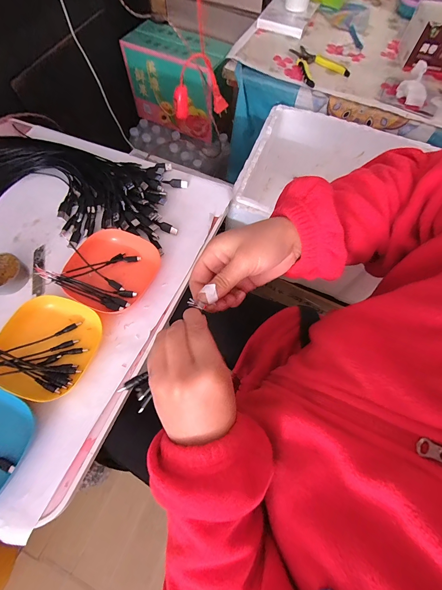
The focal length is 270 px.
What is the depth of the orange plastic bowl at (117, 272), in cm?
45.1
